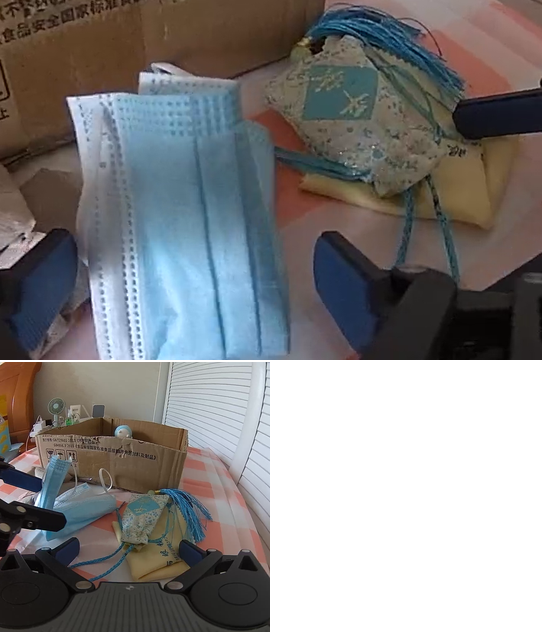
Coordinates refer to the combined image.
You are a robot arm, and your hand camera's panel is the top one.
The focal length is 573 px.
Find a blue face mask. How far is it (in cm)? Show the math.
Location: (188, 205)
Endpoints: (78, 228), (274, 210)
Size in the image = sqrt((274 - 78)**2 + (228 - 210)**2) = 197 px
Actual size ~ 5.0 cm
Depth = focal length * actual size / size in the image = 573 * 5.0 / 197 = 14.5 cm
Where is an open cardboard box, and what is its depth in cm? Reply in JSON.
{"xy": [51, 37], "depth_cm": 20.5}
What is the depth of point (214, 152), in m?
0.14
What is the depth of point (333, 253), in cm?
12.7
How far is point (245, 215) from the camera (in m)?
0.14
